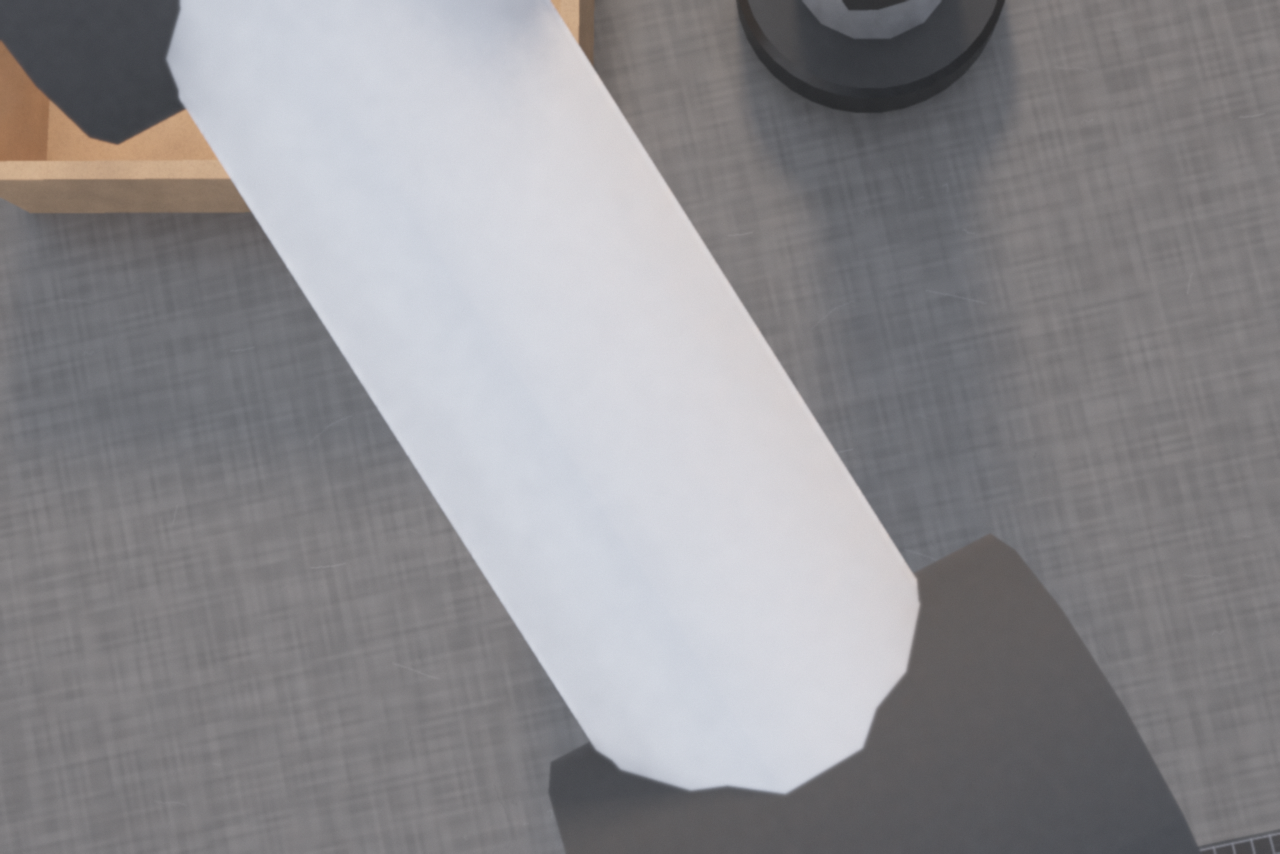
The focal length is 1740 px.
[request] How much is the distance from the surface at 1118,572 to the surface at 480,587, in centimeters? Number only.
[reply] 32
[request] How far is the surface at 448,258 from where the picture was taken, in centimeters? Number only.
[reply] 28
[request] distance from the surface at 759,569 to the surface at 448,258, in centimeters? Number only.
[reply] 7
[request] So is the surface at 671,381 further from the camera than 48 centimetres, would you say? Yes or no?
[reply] no
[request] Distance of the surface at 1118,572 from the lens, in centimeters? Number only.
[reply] 87
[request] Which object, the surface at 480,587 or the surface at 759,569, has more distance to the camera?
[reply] surface at 480,587
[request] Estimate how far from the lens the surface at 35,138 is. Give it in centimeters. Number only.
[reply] 91
